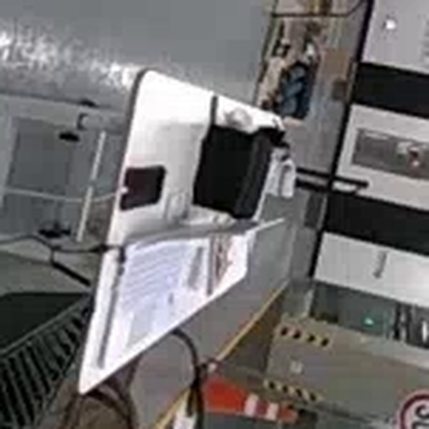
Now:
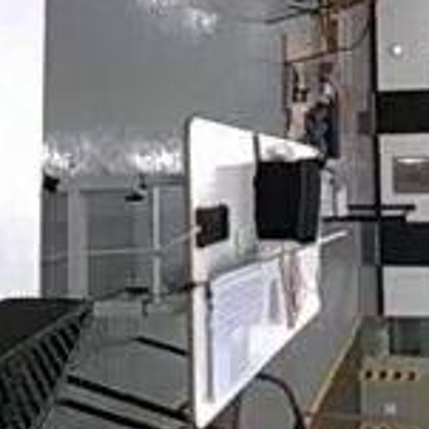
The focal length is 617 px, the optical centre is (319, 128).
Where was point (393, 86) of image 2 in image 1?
[377, 60]
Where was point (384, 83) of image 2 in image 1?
[370, 55]
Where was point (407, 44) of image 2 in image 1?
[401, 21]
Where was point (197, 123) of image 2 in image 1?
[150, 80]
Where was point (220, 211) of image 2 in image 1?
[155, 173]
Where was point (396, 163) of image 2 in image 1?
[361, 135]
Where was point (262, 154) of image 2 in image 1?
[218, 118]
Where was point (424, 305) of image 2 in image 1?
[354, 277]
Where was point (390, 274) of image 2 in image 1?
[329, 241]
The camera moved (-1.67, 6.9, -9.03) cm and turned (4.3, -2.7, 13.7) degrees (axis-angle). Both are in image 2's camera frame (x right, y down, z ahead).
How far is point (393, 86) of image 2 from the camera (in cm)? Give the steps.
Same point in image 1: (377, 60)
Lens distortion: small
With the camera's turn undone = (377, 60) rotated by (-4.3, 2.7, -13.7) degrees = (393, 91)
Shift in y = 91 − 86 = 5 px, too small to triangulate
Depth ≈ 1014.6 cm
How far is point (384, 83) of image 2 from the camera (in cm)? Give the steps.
Same point in image 1: (370, 55)
Lens distortion: small
With the camera's turn undone = (370, 55) rotated by (-4.3, 2.7, -13.7) degrees = (385, 88)
Shift in y = 88 − 83 = 5 px, too small to triangulate
Depth ≈ 1017.7 cm
